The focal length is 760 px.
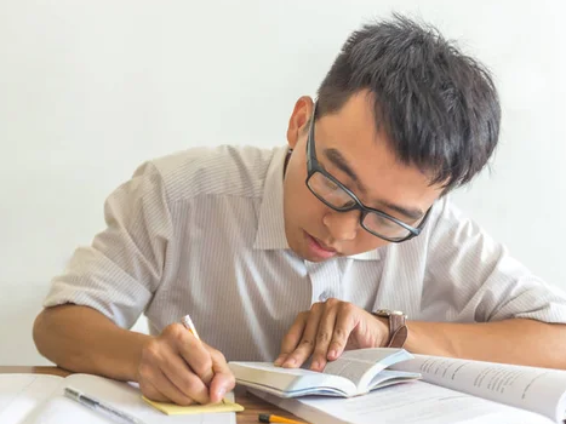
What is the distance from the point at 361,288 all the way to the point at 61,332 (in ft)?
2.14

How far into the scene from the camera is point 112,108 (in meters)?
2.16

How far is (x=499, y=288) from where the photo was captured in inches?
64.5

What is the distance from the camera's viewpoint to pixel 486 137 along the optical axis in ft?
4.33

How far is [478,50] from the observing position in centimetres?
240

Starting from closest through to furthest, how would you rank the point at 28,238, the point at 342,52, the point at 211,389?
the point at 211,389 → the point at 342,52 → the point at 28,238

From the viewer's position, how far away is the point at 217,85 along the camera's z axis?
2240 mm

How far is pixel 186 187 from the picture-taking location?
157cm

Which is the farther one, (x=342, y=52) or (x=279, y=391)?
(x=342, y=52)

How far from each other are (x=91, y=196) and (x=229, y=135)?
0.44 meters

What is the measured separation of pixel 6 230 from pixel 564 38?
1.81 metres

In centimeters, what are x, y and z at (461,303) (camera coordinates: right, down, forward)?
(40, 21, 171)

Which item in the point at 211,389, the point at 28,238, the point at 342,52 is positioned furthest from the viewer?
the point at 28,238

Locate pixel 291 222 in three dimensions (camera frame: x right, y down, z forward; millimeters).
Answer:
(16, 20, 1443)

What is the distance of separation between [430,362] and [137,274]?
0.59m

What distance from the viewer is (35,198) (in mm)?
2111

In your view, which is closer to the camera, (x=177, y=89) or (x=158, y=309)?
(x=158, y=309)

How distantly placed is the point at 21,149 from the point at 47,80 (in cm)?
21

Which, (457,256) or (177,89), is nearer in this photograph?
(457,256)

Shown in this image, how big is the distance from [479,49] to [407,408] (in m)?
1.67

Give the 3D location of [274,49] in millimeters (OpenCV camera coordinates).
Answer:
(-26, -489, 2284)

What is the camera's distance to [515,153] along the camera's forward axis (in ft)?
8.02

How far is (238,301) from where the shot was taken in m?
1.57
